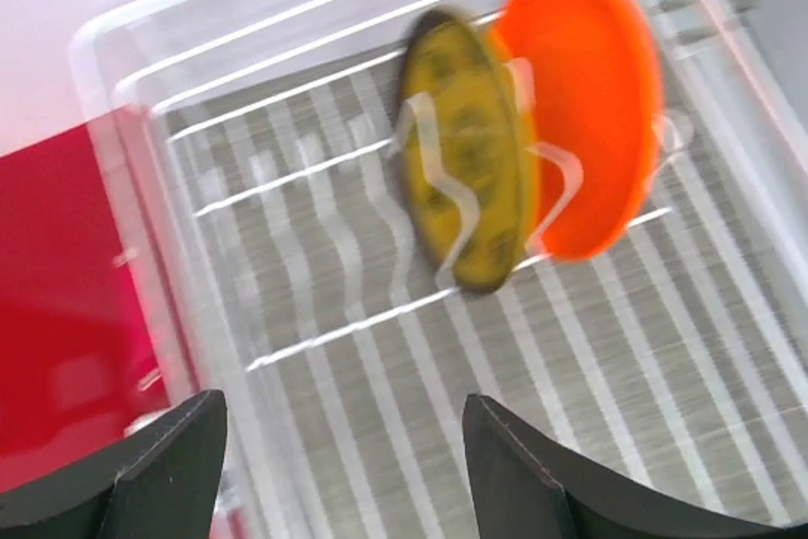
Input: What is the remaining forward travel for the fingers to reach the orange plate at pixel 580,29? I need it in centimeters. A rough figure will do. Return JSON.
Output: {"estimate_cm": 20}
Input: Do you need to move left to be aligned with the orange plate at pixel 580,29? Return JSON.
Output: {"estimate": false}
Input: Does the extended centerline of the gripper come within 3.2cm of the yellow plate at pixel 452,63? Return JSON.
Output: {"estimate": false}
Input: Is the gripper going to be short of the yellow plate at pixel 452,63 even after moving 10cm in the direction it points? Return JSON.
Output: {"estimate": true}
